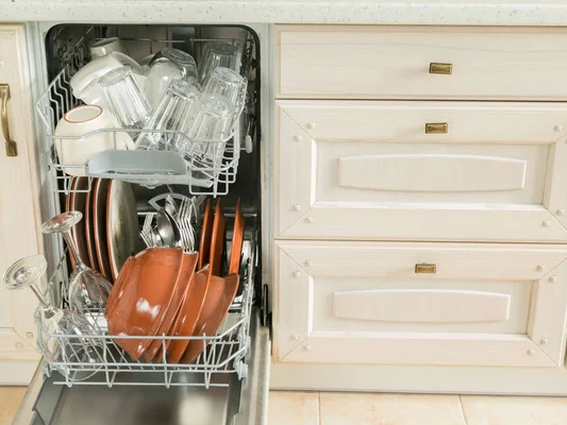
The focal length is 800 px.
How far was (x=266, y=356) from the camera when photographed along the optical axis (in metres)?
1.61

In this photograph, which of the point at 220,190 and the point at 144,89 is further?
the point at 220,190

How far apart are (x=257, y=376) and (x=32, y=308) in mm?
545

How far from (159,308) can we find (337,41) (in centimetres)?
60

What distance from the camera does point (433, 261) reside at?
167cm

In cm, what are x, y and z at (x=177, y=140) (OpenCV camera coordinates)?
(-20, -14, 154)

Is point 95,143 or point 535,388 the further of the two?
point 535,388

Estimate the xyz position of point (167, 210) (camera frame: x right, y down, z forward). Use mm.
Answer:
(-252, -3, 1751)

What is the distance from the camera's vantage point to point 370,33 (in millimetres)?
1516

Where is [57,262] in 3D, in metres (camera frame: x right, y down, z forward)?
(-0.48, 0.11, 1.73)

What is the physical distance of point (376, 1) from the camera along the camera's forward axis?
1490 mm

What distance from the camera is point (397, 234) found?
5.44 feet

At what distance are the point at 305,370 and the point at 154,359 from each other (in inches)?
15.7

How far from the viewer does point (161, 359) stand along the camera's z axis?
1.53m

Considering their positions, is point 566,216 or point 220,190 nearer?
point 566,216

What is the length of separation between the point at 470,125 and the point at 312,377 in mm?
686

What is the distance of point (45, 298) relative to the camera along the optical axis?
1.47 m

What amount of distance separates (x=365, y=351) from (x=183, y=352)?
0.46m

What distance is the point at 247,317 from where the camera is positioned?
1.50 m

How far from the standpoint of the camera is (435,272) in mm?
1681

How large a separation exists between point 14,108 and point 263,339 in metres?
0.68
